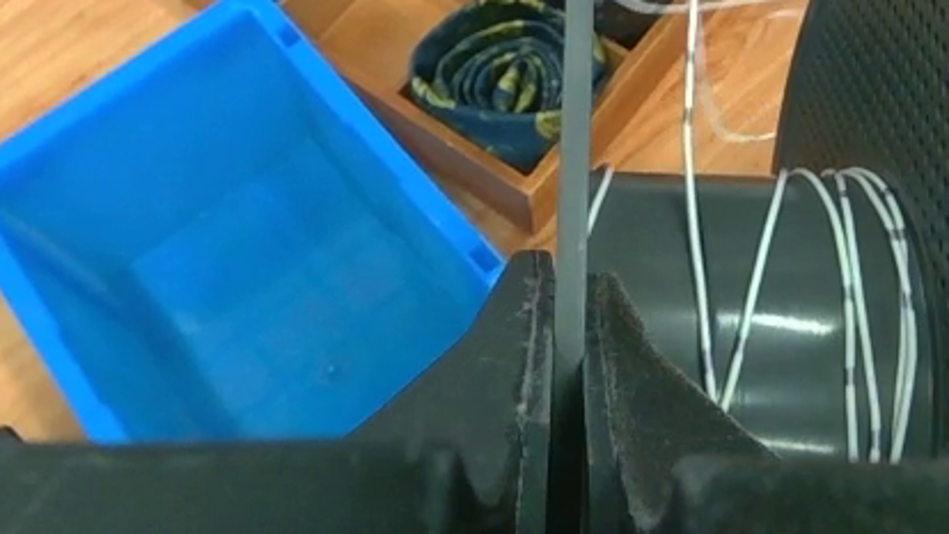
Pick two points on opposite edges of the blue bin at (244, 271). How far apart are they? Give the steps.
Actual size ≈ 14.9 cm
Opposite edges: (50, 368), (396, 143)
Apparent size = √((396 - 50)² + (368 - 143)²) = 413 px
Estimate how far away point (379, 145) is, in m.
0.393
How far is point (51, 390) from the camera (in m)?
0.466
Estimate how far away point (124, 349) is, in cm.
42.8
